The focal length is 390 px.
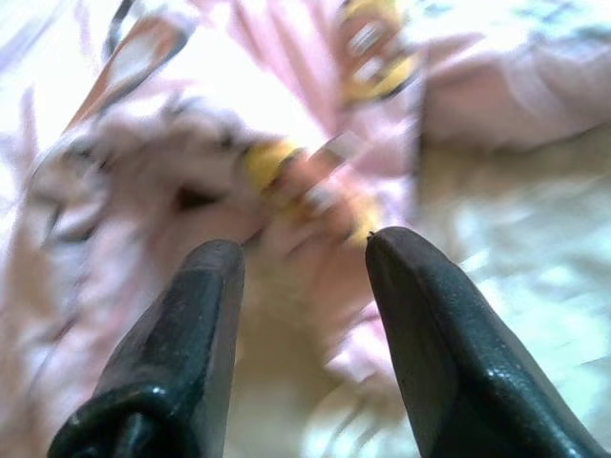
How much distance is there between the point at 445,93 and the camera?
0.782 feet

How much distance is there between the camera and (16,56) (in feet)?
0.950

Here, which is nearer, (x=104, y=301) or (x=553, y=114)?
(x=104, y=301)

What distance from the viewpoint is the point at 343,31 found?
22.0 cm

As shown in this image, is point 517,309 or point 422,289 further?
point 517,309

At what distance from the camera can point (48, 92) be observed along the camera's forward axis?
0.287m

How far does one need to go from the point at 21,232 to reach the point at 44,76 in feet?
0.563

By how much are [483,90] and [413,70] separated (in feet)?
0.191

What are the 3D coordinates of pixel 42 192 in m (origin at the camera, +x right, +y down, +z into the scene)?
(-0.114, -0.015, 0.168)

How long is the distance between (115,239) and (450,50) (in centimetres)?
21.3

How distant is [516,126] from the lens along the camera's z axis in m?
0.261

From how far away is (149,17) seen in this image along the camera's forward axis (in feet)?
0.615

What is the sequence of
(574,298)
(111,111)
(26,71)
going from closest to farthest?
(111,111) < (574,298) < (26,71)

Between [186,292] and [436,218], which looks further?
[436,218]

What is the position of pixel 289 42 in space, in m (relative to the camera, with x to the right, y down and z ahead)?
(-0.007, -0.101, 0.209)

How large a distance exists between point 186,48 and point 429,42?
0.455ft

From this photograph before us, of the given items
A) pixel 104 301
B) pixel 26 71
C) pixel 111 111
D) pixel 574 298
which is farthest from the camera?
pixel 26 71

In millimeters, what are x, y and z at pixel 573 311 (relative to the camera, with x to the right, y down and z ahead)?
(177, 56, 245)

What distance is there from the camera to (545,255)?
25.4 cm

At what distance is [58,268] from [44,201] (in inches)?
1.28

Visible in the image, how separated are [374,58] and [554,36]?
0.357 ft

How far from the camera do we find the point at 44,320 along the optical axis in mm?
190

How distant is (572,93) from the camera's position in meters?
0.253
